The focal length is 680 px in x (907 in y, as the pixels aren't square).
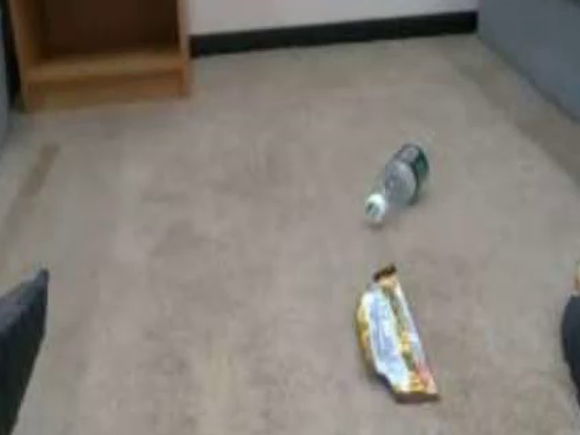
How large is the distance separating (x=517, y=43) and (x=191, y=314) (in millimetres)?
1128

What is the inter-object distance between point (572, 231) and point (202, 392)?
611 mm

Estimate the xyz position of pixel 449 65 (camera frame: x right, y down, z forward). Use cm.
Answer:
(40.1, -28.2, 176.6)

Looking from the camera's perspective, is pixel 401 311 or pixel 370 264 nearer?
pixel 401 311

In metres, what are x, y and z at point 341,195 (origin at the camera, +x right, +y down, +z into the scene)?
(0.090, -0.026, 1.189)

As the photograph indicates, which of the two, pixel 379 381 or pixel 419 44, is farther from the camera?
pixel 419 44

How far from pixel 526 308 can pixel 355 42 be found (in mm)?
1208

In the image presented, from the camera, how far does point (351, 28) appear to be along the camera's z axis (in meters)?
1.986

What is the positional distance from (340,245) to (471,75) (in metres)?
0.799

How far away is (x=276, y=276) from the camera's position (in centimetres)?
97.3

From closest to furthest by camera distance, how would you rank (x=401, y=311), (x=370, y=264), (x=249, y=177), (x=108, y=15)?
(x=401, y=311)
(x=370, y=264)
(x=249, y=177)
(x=108, y=15)

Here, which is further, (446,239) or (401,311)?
(446,239)

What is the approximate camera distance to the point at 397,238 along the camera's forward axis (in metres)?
1.053

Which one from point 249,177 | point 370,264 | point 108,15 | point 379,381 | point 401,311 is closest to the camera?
point 379,381

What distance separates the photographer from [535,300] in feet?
2.970

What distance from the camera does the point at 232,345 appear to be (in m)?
0.840

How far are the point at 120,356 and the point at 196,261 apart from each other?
217mm

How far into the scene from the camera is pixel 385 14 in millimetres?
1986

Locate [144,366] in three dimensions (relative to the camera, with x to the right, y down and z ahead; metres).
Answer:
(-0.178, 0.138, 0.813)

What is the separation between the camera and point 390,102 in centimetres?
156.8

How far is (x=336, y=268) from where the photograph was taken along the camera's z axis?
3.247ft

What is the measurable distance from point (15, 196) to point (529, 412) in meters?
0.930

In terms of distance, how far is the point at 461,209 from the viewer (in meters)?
1.124
